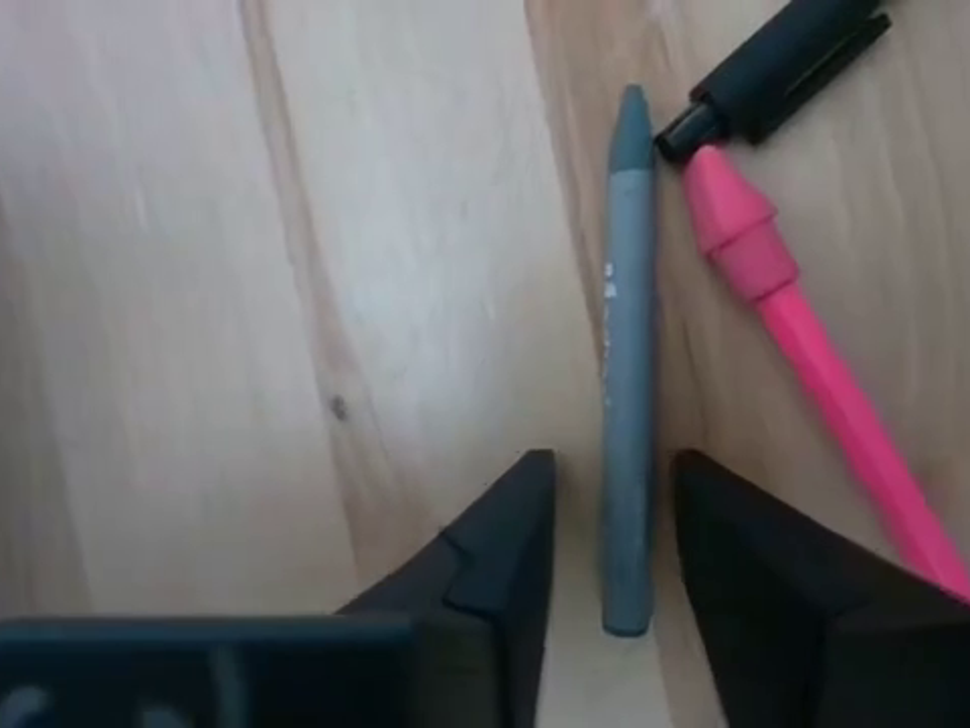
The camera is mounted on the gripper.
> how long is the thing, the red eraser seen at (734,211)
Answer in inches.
I'd guess 0.8 in.
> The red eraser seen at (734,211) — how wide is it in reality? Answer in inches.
0.4 in wide.
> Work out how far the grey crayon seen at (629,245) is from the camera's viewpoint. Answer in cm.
It's about 9.1 cm away.
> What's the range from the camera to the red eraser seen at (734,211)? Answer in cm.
Somewhere near 9.0 cm.
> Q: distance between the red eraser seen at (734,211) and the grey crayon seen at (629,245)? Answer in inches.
Roughly 0.6 in.
